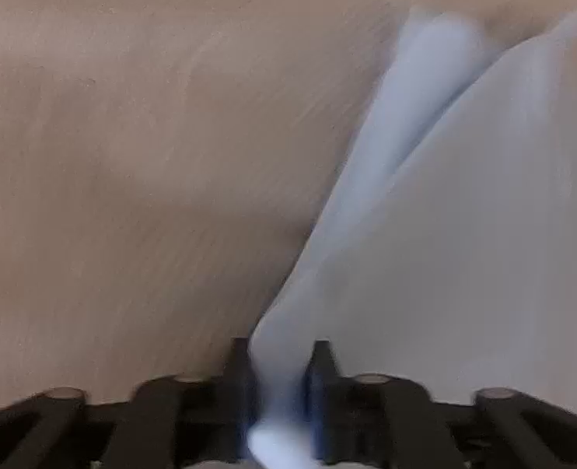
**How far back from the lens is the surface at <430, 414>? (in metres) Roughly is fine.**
Approximately 0.09 meters.

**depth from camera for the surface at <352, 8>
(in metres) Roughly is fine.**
About 0.22 meters from the camera.

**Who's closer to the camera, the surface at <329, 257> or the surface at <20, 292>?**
The surface at <20, 292>.

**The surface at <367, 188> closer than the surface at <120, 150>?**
No.

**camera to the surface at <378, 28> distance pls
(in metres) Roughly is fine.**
The camera is 0.22 meters from the surface at <378, 28>.

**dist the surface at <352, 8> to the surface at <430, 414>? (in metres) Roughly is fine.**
It comes to 0.18 meters.

